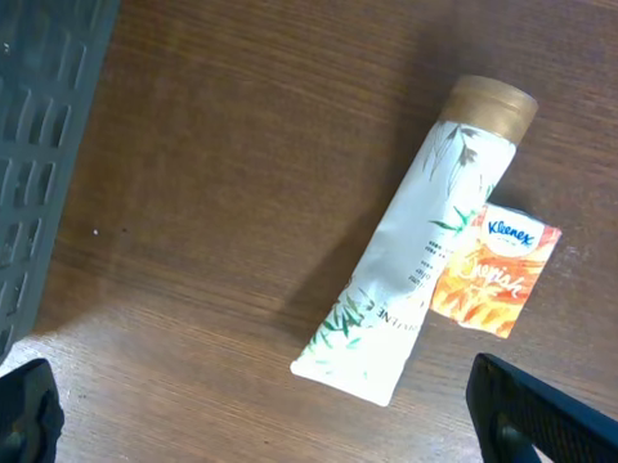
the tube L/R of the gripper = right
forward TCP travel left to the tube = 153mm
lateral gap from the gripper to the Kleenex pack = right by 142mm
camera-to-Kleenex pack distance = 255mm
